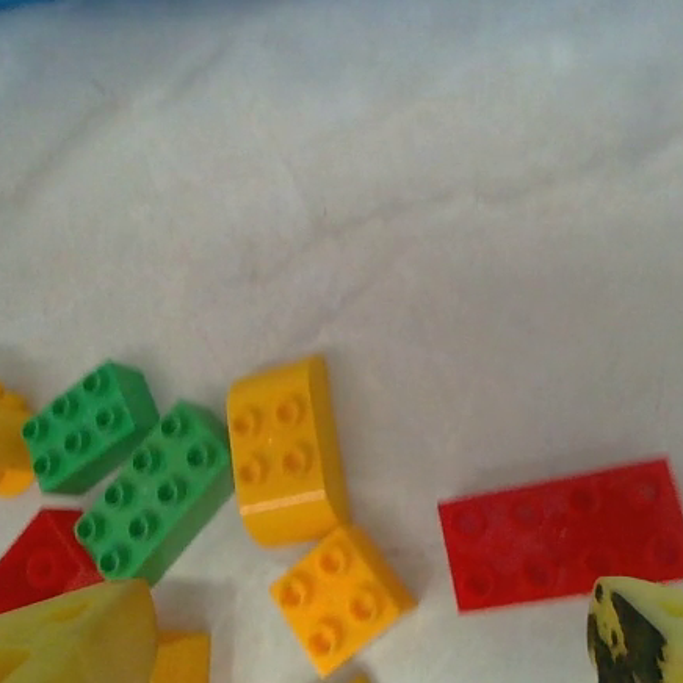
In what sideways direction, relative to this photo, does the flat red plate at pixel <567, 531> have to be moved to line up with the gripper?
1) left 2) right
=> 1
To bring the flat red plate at pixel <567, 531> to the small yellow lego at pixel <340, 596>, is the motion to the right or to the left in the image?
1) right 2) left
=> 2
